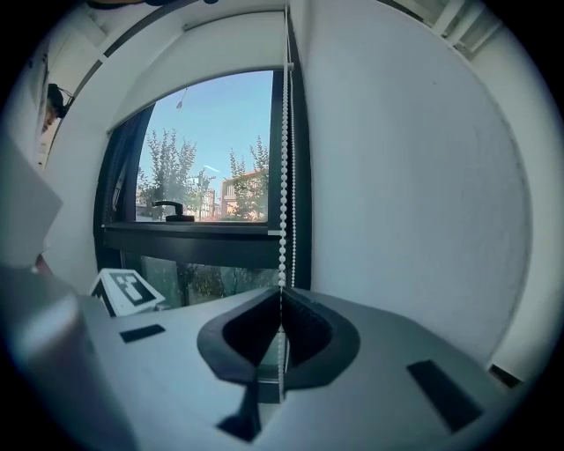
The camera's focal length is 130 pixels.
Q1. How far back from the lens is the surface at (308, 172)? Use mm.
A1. 230

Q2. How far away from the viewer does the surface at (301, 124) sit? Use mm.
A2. 232

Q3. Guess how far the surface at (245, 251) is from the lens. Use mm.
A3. 277

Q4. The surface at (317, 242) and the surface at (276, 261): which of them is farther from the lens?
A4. surface at (276, 261)

